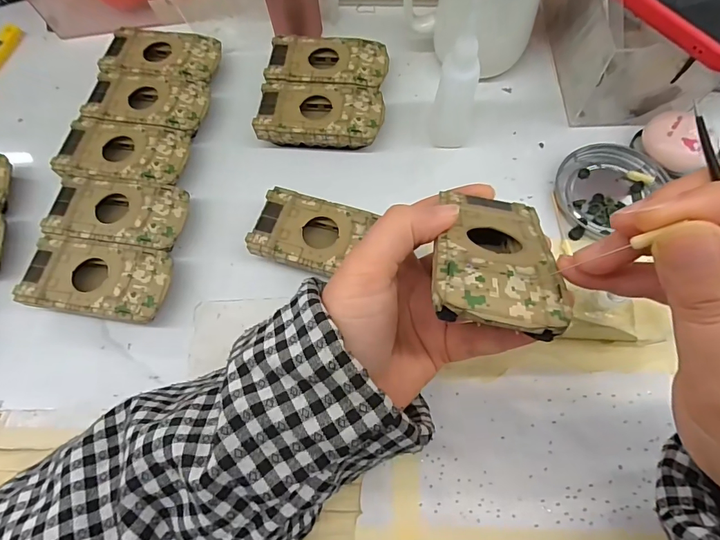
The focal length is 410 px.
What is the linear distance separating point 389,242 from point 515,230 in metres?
0.066

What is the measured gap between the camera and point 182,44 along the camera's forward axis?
0.354 m

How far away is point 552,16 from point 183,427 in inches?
16.59

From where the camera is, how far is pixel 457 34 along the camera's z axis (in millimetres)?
336

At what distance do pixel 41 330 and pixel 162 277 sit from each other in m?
0.092

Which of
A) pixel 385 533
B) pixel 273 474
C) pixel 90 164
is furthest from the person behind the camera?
pixel 90 164

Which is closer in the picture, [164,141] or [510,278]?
[510,278]

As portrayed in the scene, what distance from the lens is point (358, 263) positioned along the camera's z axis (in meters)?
0.168

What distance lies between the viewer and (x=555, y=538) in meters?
0.225

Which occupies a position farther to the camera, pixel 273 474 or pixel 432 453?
pixel 432 453

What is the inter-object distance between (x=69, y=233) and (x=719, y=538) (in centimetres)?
38.7

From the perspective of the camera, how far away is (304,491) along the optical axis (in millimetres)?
158

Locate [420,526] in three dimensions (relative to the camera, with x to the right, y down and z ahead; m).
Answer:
(0.034, 0.143, 0.230)

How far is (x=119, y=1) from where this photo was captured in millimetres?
373

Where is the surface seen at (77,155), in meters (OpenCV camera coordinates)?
(-0.214, -0.087, 0.313)

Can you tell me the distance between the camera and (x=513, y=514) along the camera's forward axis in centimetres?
23.0

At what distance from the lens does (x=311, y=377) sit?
15.7 centimetres

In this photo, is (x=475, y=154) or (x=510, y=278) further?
(x=475, y=154)

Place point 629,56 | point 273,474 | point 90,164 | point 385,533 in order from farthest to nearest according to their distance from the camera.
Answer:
1. point 90,164
2. point 629,56
3. point 385,533
4. point 273,474

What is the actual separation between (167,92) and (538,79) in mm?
305

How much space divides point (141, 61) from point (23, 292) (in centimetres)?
20.9

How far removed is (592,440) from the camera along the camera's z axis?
0.792 feet

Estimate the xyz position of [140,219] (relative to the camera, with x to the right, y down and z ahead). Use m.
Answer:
(-0.153, -0.035, 0.289)
